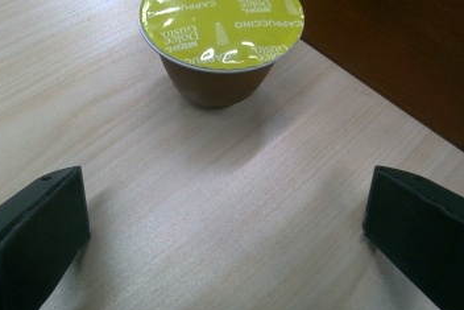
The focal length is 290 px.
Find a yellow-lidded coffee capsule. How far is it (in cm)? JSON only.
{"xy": [222, 36], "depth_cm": 8.8}
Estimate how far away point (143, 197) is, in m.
0.106
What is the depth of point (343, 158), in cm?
11.2
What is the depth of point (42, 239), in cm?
6.6
